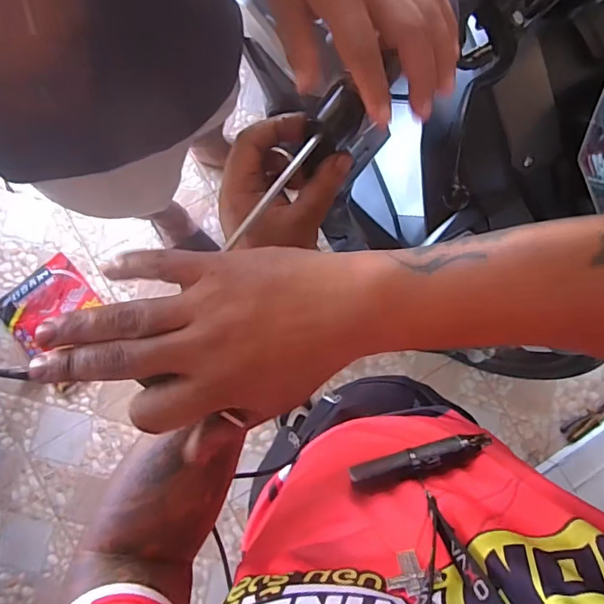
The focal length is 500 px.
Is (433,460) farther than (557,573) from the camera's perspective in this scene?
Yes

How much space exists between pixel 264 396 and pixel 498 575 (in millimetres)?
158

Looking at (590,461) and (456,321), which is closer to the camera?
(456,321)

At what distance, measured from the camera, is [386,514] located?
0.368 metres

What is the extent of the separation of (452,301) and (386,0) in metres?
0.199

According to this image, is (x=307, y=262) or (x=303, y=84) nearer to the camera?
(x=307, y=262)

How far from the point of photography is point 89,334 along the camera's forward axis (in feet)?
0.877

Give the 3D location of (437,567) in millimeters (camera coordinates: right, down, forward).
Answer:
(85, 163, 307)

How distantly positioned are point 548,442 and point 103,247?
1.423 meters

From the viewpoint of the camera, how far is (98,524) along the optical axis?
37.4cm

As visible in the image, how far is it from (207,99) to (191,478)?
501 mm

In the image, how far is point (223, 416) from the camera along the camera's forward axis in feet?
0.955

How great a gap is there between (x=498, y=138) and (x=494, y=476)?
331mm

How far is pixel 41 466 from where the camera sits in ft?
4.717

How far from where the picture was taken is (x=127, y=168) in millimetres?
886

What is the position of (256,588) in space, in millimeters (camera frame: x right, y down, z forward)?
(-24, 168, 305)

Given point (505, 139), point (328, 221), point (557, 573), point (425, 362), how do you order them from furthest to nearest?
point (425, 362), point (328, 221), point (505, 139), point (557, 573)

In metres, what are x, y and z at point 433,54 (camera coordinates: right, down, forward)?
(0.086, -0.161, 0.311)

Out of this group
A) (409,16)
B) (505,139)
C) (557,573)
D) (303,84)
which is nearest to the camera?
(557,573)

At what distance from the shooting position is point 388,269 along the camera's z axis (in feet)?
0.841

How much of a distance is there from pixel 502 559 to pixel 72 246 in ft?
4.889

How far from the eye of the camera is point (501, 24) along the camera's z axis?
384mm

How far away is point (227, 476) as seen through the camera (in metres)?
0.409
